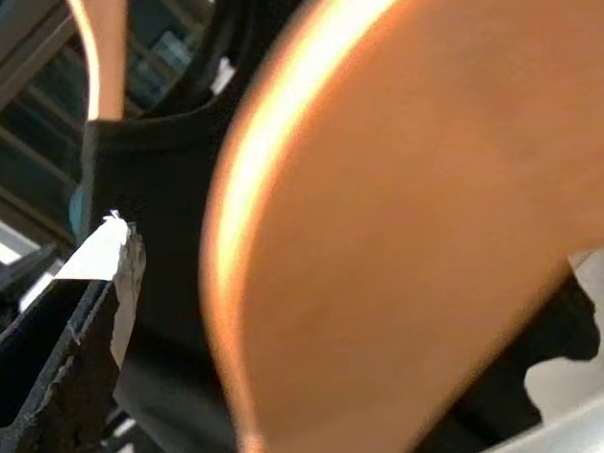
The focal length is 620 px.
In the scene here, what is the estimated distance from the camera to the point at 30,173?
1.651 meters

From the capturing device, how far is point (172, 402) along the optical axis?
0.399m

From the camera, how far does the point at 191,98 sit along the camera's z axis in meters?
0.447

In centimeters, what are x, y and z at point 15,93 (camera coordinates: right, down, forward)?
(-70.4, -32.5, 157.8)

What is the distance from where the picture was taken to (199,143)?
1.433 ft

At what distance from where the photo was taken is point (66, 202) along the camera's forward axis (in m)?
1.706

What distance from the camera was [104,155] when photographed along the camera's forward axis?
40.1 cm

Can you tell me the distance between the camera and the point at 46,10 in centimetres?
154.2

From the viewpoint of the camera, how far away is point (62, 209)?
171.3cm

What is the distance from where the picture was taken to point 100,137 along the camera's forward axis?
15.52 inches
